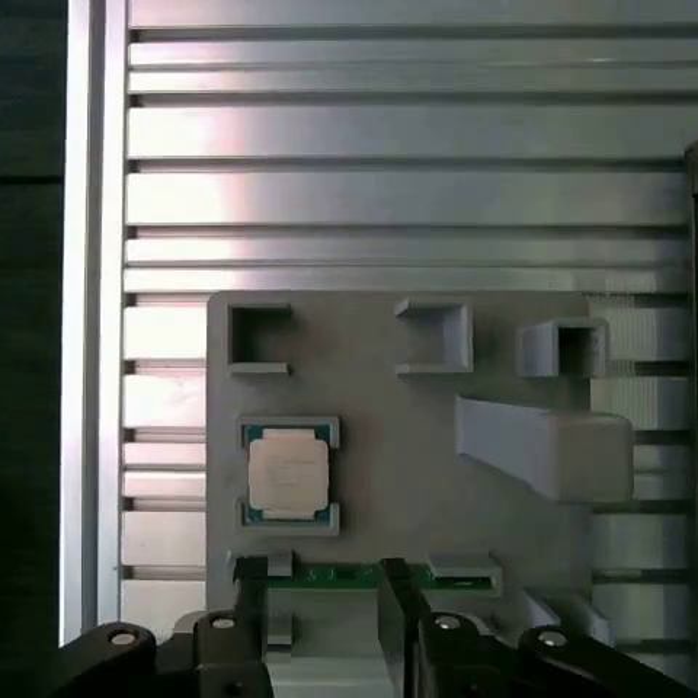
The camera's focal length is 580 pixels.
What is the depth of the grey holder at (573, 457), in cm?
19.3
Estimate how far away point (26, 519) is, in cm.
117.9
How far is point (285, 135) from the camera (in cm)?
34.0
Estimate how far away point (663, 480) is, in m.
0.33
